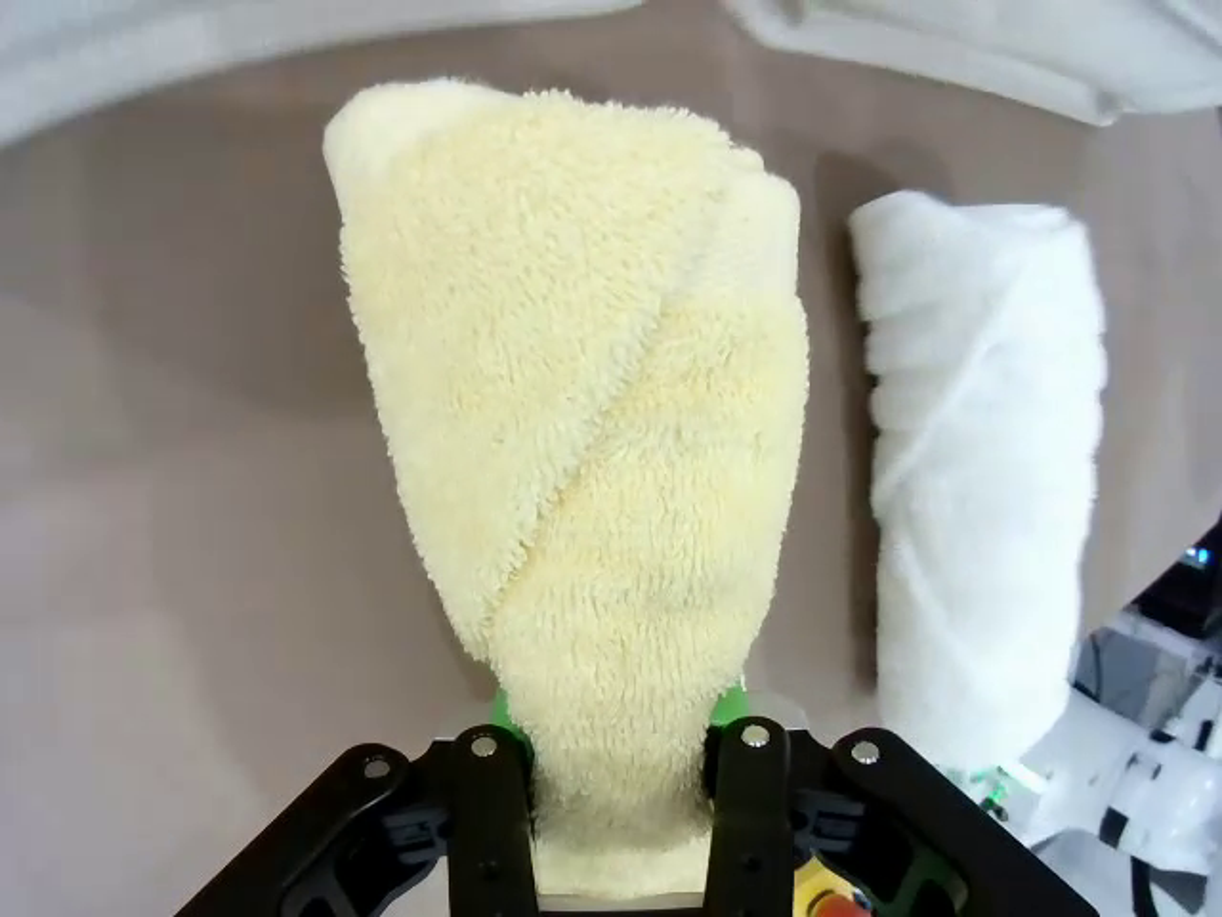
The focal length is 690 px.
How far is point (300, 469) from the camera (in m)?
0.174
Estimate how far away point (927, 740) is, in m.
0.234
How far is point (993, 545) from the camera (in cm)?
20.1
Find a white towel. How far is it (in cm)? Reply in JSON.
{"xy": [978, 297], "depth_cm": 17.7}
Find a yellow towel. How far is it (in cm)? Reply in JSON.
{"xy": [569, 268], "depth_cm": 8.8}
